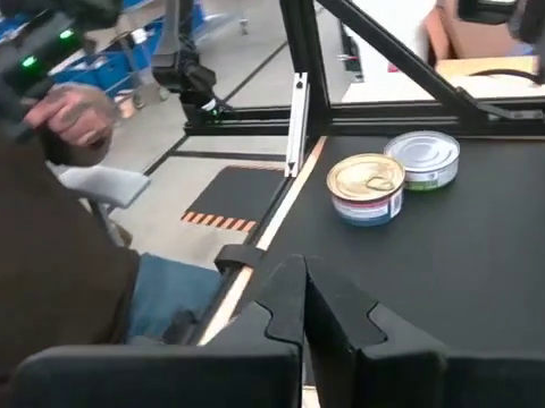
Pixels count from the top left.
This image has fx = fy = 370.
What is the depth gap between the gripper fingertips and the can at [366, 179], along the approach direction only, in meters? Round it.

0.30 m more.

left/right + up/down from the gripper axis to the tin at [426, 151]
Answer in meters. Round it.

To center the tin at [426, 151] on the tool axis, the gripper moves 0.17 m right and 0.04 m down.

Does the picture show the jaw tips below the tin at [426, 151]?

Yes.

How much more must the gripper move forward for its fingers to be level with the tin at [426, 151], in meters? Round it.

0.33 m or so.

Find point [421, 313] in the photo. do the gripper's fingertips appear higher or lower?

The gripper's fingertips are higher in the photo.

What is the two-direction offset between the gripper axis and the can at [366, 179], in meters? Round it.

It's 0.10 m right and 0.06 m down in the gripper's frame.

